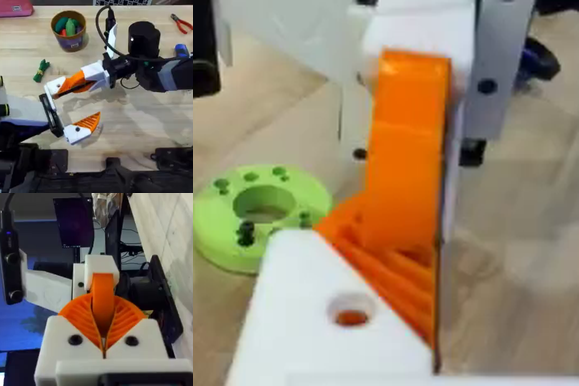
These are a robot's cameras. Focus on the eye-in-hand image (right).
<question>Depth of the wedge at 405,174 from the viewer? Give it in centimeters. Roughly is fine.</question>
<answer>Estimated at 15 centimeters.</answer>
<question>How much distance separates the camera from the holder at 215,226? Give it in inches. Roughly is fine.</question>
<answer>Somewhere near 15 inches.</answer>
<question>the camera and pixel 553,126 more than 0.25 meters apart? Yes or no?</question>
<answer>Yes</answer>
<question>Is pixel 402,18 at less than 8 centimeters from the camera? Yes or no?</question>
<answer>No</answer>
